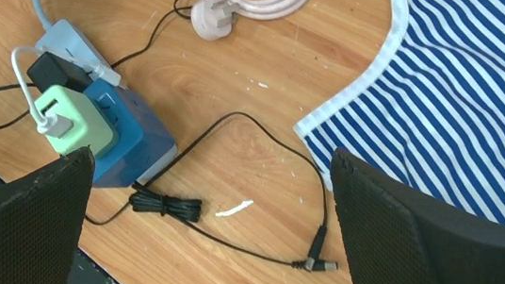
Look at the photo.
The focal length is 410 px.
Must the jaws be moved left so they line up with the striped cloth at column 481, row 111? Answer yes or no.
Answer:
No.
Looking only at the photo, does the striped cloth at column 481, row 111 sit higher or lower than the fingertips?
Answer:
Higher.
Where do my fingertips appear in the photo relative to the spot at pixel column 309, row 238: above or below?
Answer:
Above.
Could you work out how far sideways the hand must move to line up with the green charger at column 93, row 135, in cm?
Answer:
7.6 to the left
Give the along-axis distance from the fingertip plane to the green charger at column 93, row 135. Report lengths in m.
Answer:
0.065
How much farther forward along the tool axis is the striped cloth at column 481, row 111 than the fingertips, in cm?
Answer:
10.3
